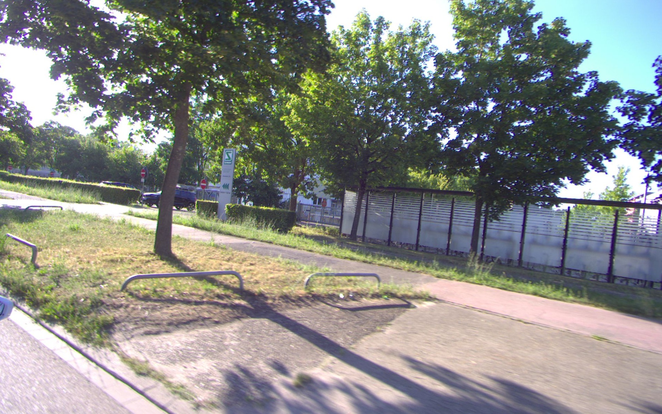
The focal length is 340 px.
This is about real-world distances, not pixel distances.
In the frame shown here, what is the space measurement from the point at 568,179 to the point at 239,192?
1210 inches

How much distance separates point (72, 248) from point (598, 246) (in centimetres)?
1691

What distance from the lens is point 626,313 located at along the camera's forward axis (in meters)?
6.88

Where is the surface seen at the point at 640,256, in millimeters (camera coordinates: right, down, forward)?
(11282, 1432, 12455)

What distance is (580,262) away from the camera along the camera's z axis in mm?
13418

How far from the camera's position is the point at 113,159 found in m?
56.7

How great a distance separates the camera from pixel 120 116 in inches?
268

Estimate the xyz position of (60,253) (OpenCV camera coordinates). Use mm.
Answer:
(-4698, 616, 5886)

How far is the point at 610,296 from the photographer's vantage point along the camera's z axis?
322 inches

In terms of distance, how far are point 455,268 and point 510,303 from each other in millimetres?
3495

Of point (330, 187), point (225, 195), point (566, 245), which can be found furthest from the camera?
point (330, 187)

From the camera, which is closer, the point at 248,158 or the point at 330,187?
the point at 248,158

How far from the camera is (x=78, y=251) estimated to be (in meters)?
7.09

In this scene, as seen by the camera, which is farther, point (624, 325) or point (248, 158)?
point (248, 158)

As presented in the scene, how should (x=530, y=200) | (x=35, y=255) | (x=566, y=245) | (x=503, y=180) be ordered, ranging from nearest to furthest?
(x=35, y=255) < (x=530, y=200) < (x=503, y=180) < (x=566, y=245)

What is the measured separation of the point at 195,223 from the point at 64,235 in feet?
17.0

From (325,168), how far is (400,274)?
843cm

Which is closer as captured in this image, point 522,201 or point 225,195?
point 522,201

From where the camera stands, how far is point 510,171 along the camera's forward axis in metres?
11.1

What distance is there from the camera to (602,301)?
24.5 ft

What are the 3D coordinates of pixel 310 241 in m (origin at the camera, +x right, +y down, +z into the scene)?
(-0.88, 0.96, 13.43)

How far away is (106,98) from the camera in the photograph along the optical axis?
252 inches

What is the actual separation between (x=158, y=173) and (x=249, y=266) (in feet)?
161
